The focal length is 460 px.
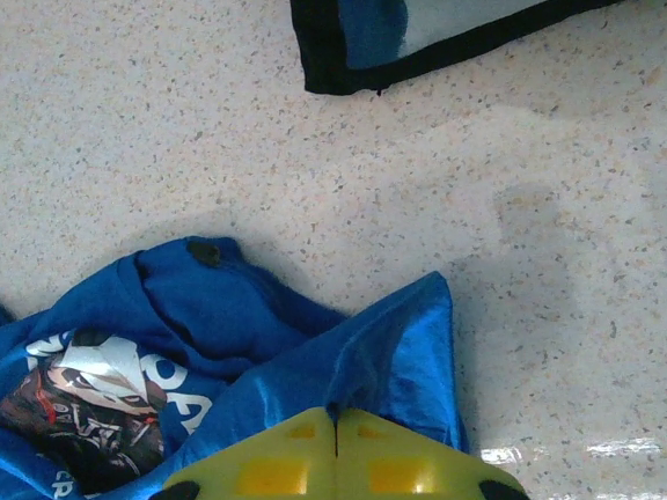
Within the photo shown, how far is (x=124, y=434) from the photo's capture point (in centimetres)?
30.6

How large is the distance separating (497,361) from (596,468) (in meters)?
0.066

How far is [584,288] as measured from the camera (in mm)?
211

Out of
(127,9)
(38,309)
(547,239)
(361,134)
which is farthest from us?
(38,309)

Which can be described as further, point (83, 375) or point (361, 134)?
point (83, 375)

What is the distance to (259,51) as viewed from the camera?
10.55 inches

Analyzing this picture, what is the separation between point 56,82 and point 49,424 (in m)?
0.251

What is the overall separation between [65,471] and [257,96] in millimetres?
301

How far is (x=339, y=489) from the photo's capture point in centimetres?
6.1

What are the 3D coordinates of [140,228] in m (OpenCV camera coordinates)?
(-0.133, -0.015, 0.311)

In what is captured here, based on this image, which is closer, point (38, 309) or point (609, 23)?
point (609, 23)

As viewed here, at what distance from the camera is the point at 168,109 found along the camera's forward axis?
29.6cm

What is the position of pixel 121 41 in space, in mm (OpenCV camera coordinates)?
(-144, -142, 308)

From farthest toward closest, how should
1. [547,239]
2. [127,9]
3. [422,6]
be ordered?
[127,9]
[547,239]
[422,6]

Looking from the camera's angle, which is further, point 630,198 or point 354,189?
point 354,189

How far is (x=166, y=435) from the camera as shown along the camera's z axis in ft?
0.929

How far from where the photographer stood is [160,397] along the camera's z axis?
0.273m

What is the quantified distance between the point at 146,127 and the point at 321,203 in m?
0.138

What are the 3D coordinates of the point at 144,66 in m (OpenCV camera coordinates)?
(-0.126, -0.122, 0.302)

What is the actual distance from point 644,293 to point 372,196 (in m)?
0.136

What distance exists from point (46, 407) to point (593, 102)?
0.385 meters

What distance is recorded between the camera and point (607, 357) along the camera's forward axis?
0.683 feet

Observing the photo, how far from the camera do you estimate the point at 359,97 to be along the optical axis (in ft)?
0.810
